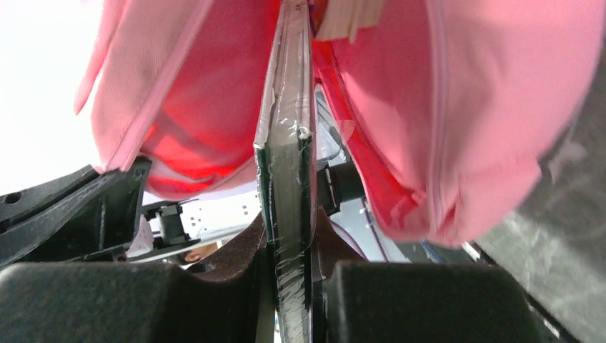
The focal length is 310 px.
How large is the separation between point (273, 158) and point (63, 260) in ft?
0.718

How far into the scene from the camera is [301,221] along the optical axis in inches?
3.37

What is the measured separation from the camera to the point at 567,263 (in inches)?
8.27

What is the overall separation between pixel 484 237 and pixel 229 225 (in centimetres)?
36.3

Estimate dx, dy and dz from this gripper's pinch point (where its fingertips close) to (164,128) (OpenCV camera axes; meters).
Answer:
(-0.087, -0.045, 0.051)

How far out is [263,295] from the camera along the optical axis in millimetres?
80

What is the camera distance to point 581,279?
20.4 centimetres

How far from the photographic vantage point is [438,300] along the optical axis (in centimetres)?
3.1

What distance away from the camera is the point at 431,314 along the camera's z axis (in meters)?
0.030

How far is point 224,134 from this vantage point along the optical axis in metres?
0.229

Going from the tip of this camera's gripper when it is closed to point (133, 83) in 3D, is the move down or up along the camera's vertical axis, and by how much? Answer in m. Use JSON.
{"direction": "up", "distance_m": 0.059}

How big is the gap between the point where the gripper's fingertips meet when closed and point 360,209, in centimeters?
46.3

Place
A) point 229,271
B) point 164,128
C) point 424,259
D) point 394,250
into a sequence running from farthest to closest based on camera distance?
point 394,250
point 424,259
point 164,128
point 229,271

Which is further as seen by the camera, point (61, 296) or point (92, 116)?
point (92, 116)

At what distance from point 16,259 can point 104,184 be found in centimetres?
6.5

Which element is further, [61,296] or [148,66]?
[148,66]

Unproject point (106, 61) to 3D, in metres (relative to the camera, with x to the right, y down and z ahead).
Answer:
(-0.086, -0.046, 0.131)

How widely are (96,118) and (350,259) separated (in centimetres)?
14.0

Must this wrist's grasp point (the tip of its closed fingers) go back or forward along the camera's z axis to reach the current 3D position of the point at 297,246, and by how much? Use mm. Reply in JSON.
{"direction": "back", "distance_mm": 59}

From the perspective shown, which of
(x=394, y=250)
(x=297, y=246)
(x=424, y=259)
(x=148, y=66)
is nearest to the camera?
(x=297, y=246)

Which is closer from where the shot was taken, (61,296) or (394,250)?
(61,296)

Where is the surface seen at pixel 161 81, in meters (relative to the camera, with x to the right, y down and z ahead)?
(-0.070, -0.043, 0.147)

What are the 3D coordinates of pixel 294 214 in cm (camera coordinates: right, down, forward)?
(-0.4, 1.2, 8.4)

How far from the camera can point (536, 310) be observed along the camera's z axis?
247mm

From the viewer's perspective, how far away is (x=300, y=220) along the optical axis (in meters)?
0.085

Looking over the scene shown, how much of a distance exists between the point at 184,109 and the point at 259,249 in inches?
5.73

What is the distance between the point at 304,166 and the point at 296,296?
0.161ft
